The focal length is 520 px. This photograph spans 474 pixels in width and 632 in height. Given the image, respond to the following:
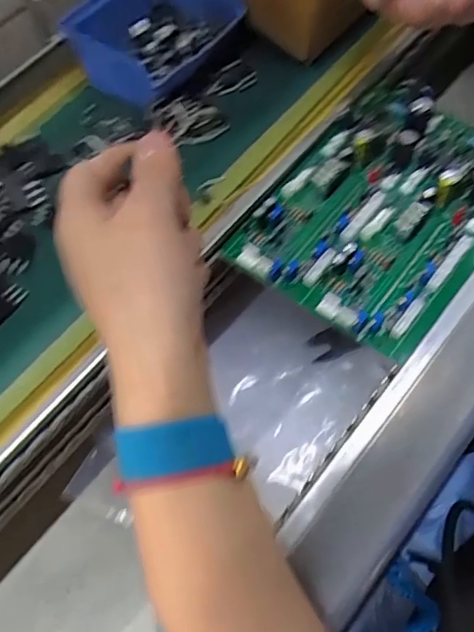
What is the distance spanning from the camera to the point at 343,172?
34.4 centimetres

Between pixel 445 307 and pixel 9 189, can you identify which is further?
pixel 9 189

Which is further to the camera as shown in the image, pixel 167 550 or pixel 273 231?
pixel 273 231

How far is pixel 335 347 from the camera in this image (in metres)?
0.401

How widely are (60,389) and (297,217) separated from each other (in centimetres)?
18.0

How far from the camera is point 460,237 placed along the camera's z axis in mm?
316

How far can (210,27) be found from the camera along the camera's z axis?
41.1cm

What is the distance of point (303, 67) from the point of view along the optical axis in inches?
15.62

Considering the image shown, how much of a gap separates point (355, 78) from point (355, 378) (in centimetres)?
21.8

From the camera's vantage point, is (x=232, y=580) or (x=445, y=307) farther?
(x=445, y=307)

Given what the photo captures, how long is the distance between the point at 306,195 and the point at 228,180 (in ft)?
0.170

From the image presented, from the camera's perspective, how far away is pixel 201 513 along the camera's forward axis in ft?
0.589

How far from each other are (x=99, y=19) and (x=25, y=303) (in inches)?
8.97

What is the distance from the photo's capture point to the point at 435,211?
12.87 inches

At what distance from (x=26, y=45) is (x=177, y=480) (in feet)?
1.552

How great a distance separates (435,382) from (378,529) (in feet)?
0.260

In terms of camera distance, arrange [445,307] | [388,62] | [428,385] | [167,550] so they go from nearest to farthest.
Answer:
[167,550] < [428,385] < [445,307] < [388,62]

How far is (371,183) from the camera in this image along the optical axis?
0.344 m

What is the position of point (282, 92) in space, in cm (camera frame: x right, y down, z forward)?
(3.3, -16.3, 39.2)

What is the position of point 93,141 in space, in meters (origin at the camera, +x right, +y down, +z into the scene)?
(-0.103, -0.124, 0.384)

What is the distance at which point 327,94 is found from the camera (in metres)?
0.372

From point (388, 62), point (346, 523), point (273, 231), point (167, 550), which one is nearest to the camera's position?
point (167, 550)

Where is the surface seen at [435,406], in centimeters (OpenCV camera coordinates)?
(10.0, 4.6, 25.9)
